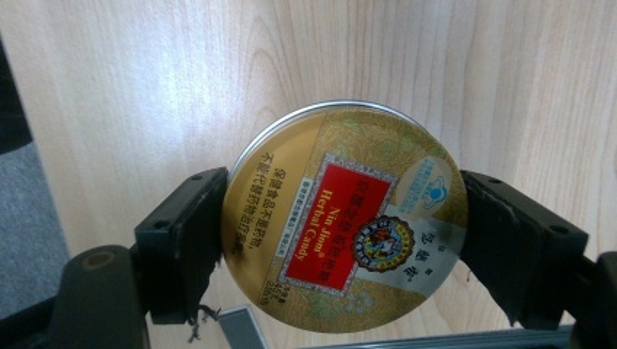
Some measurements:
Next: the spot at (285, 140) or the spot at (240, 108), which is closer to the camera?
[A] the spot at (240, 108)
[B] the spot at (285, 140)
B
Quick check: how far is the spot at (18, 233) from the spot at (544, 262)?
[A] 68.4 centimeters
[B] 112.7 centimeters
B
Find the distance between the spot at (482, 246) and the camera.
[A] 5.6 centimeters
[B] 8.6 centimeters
B
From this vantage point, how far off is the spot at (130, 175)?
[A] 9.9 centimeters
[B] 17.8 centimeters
B
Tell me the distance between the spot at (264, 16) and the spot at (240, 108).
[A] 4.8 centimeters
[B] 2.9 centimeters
A
